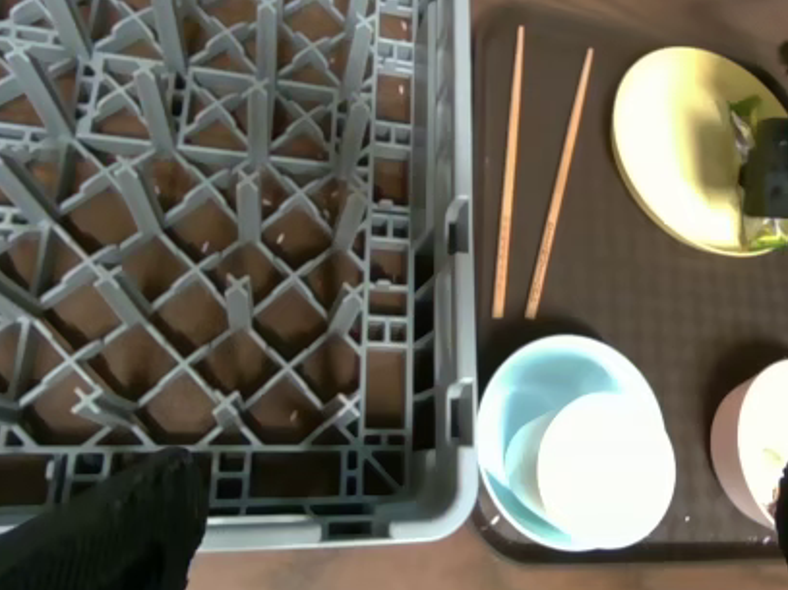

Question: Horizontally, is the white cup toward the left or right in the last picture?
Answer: Right

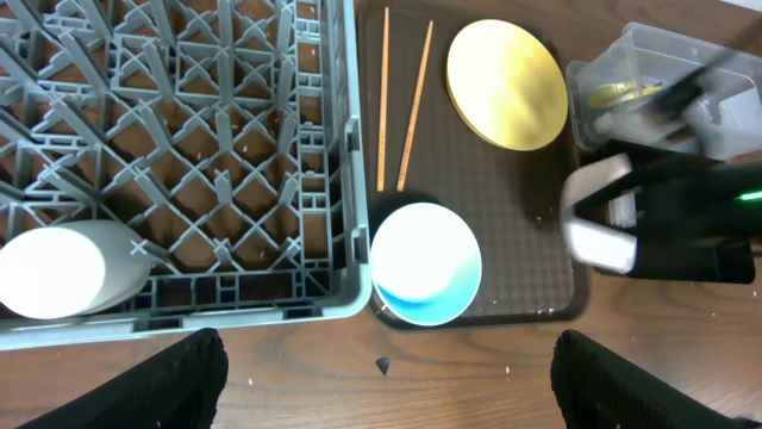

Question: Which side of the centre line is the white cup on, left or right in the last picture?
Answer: Left

